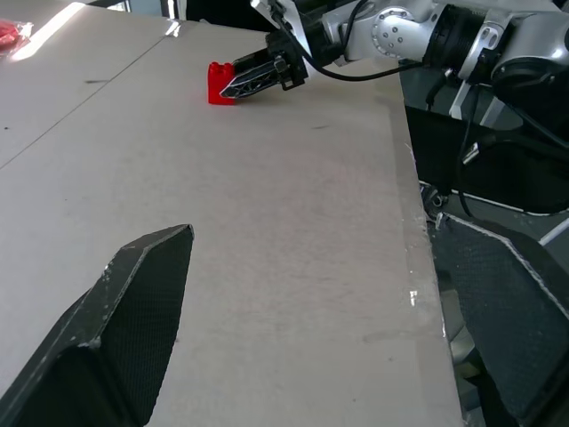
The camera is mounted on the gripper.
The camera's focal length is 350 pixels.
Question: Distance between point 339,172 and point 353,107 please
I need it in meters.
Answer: 0.139

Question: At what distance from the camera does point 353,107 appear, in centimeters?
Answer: 44.6

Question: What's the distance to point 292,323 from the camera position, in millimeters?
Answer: 230

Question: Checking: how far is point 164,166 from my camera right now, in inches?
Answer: 13.5

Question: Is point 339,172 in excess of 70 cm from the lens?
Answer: no

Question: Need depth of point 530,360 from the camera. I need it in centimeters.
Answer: 6.5

